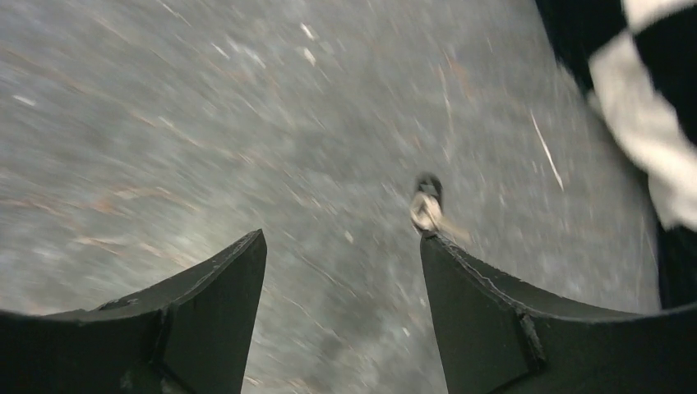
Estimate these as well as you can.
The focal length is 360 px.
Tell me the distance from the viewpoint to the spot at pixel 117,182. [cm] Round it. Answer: 26 cm
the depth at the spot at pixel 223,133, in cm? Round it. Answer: 28 cm
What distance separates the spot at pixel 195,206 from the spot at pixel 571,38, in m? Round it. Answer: 0.34 m
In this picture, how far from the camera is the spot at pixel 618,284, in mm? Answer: 281 mm
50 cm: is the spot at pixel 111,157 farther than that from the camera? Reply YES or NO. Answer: NO
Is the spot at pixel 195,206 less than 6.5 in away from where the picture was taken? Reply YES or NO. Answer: NO
